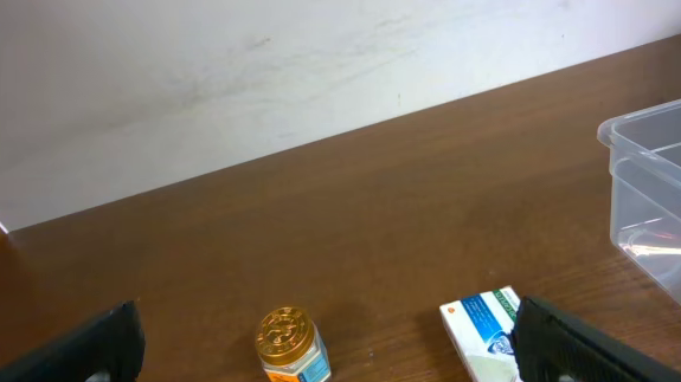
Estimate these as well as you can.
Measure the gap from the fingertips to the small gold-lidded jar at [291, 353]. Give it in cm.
About 15.8 centimeters straight-line.

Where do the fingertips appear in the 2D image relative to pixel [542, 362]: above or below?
The fingertips appear above pixel [542, 362] in the 2D image.

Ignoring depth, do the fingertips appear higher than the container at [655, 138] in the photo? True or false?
False.

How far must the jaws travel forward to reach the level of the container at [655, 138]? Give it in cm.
18.4 centimeters in the pointing direction.

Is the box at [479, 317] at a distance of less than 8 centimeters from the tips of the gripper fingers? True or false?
false

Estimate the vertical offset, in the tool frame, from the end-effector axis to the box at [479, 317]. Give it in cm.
The up/down move of the end effector in its own frame that lines it up with the box at [479, 317] is 11.3 centimeters down.

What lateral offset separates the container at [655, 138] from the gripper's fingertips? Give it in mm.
228 millimeters to the right, approximately.

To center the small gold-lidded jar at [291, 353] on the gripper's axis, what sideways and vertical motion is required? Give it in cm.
Move 2.4 centimeters to the left and 12.4 centimeters down.

